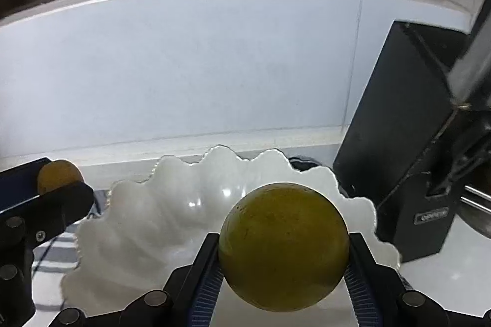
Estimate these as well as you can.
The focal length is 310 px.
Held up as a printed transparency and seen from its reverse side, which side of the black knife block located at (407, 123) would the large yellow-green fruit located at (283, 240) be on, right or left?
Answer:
right
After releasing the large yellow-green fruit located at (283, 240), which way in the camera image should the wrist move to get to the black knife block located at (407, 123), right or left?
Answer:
right
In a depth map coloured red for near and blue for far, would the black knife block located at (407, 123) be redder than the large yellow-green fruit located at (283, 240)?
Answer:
no
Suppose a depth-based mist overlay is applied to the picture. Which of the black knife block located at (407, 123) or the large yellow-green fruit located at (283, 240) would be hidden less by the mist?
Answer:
the large yellow-green fruit
